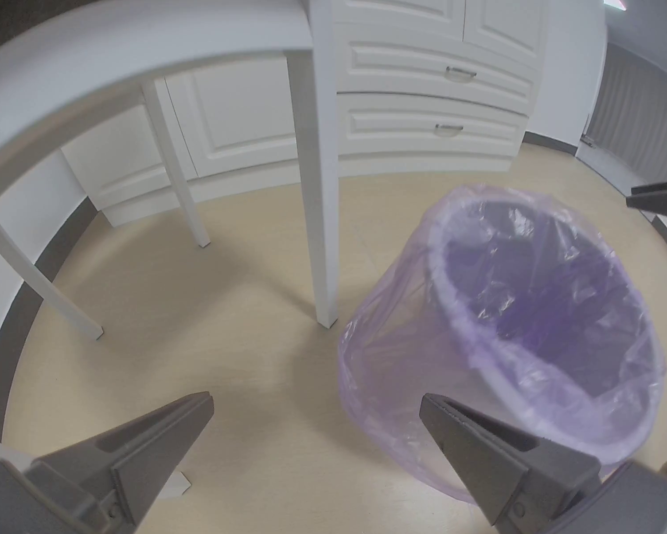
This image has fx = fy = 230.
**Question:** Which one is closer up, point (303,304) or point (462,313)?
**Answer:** point (462,313)

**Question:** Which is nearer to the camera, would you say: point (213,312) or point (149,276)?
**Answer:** point (213,312)

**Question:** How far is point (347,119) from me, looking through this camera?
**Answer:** about 23.4 in

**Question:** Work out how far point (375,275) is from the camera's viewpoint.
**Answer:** about 17.6 in

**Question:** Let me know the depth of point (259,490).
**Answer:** about 7.8 in

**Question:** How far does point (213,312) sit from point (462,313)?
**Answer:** about 15.7 in

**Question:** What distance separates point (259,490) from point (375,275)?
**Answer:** about 15.6 in

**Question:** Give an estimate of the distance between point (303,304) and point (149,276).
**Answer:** about 15.4 in

